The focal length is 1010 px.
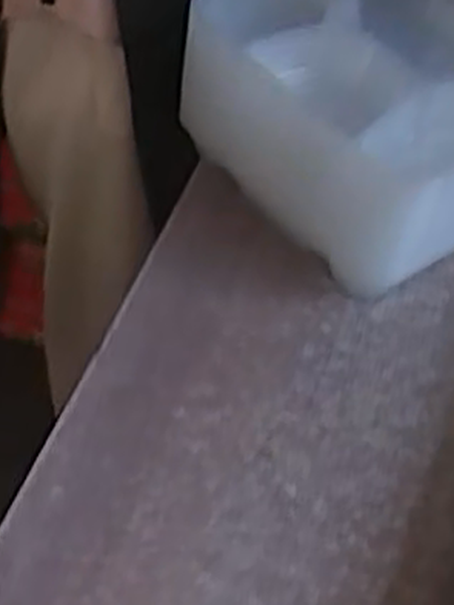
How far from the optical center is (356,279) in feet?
2.105

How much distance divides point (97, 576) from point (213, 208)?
0.285 m

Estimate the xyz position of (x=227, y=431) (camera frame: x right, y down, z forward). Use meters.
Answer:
(0.000, 0.076, 0.590)

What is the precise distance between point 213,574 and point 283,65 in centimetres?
31.3

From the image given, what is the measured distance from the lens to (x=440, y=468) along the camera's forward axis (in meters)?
0.575

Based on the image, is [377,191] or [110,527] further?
[377,191]

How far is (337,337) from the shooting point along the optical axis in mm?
633

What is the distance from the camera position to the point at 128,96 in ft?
2.533

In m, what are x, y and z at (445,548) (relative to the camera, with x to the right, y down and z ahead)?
(0.120, 0.135, 0.537)

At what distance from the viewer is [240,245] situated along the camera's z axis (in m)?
0.683

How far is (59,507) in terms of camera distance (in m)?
0.541

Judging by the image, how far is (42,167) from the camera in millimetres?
858

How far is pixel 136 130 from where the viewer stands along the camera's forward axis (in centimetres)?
81.2

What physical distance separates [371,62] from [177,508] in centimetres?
30.6

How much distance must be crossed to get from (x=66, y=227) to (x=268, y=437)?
37.1 centimetres

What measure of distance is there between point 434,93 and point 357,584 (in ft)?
0.946

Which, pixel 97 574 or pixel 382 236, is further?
pixel 382 236

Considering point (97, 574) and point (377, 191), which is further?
point (377, 191)

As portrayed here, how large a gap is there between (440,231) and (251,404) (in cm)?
15.5

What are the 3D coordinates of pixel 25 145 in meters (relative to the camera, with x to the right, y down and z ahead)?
(-0.163, -0.124, 0.856)

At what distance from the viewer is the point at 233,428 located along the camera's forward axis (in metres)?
0.590
